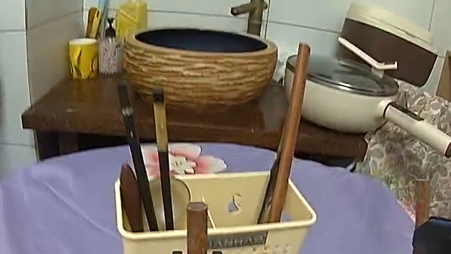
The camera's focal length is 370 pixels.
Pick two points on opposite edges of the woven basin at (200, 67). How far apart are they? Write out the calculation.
Real size: about 34.3 cm
Edge pixels: (123, 63), (272, 73)
Size in pixels = sqrt((272 - 123)^2 + (73 - 63)^2) = 149 px
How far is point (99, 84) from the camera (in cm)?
97.4
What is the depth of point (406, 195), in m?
0.78
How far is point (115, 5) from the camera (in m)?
1.08
